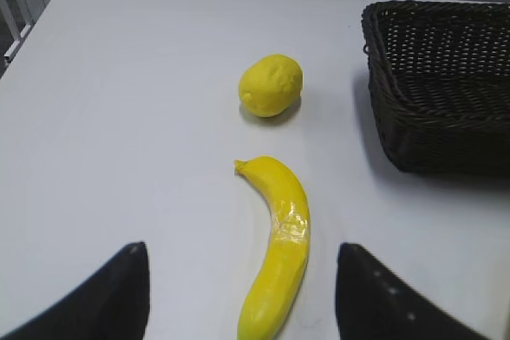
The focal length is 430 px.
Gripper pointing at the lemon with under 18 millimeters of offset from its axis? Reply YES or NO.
NO
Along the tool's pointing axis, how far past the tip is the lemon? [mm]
337 millimeters
